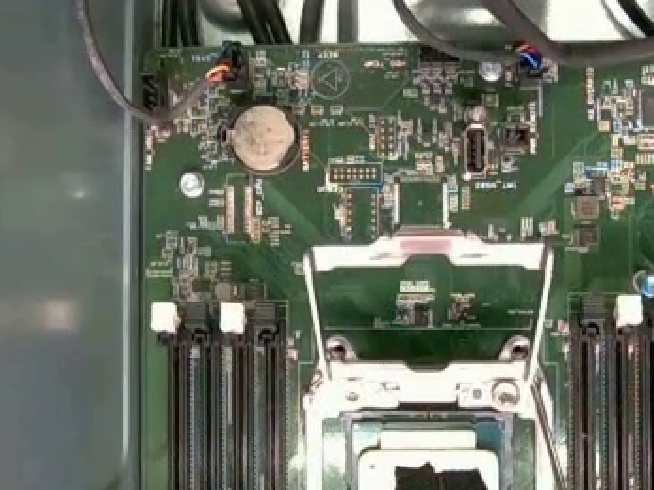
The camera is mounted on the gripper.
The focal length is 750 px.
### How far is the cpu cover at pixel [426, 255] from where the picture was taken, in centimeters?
23.1 cm

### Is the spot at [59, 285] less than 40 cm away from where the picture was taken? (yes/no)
Yes

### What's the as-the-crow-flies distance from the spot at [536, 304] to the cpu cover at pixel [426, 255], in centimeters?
3.6 cm

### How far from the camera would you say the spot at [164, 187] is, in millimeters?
241 mm

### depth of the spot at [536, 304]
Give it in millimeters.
224 mm

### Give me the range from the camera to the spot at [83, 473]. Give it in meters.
0.209 m

